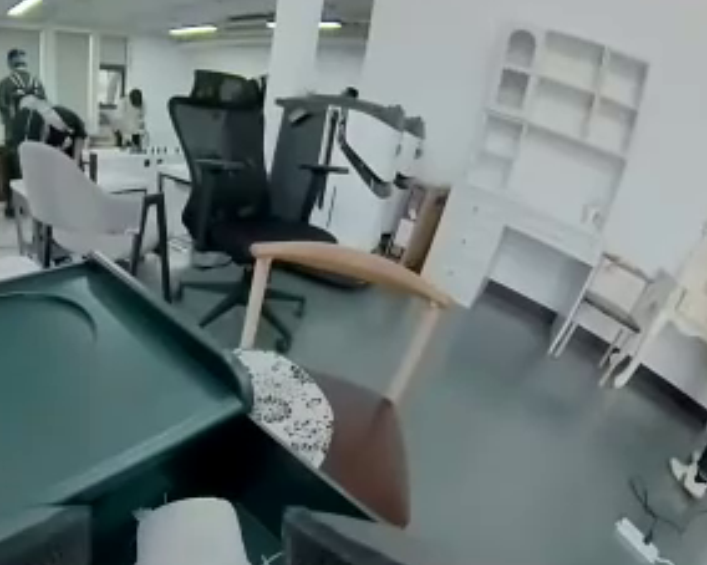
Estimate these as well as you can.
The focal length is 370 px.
Question: What's the z-distance of pixel (494, 63) from the camera? Tell me briefly.
Answer: The z-distance from the camera to pixel (494, 63) is 259 centimetres.

Question: Who is nearer to the camera, pixel (245, 280) or pixel (474, 170)? Tell me briefly.
Answer: Checking pixel (245, 280) against pixel (474, 170), the one with less depth is pixel (245, 280).

Question: Say the depth of pixel (1, 197). Tell me briefly.
Answer: Measured from the camera, pixel (1, 197) is 270 centimetres away.

Question: What's the spatial distance between pixel (389, 255) and pixel (245, 280)? Tell me briefly.
Answer: The vector from pixel (389, 255) to pixel (245, 280) has a length of 130 centimetres.

Question: pixel (404, 200) further than 550 centimetres from cam
Answer: no

Question: Pick the farther one: pixel (242, 352) or pixel (389, 255). Tell me briefly.
Answer: Ranking pixel (242, 352) and pixel (389, 255) by depth, the farther comes out as pixel (389, 255).

